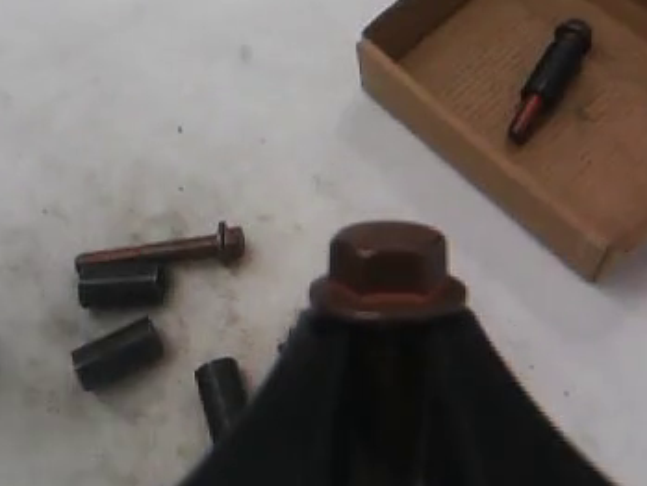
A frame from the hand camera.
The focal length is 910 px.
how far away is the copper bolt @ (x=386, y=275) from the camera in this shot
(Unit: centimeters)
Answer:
Roughly 11.3 cm.
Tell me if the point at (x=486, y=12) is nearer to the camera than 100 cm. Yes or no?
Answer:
Yes.
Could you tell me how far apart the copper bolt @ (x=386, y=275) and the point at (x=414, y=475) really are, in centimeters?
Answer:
2.5 cm or so.
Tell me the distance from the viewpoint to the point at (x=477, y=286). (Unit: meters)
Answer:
Approximately 0.416 m.
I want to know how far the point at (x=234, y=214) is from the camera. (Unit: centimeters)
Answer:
I'd say 43.5 cm.
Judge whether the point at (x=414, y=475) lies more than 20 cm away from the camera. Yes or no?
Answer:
No.
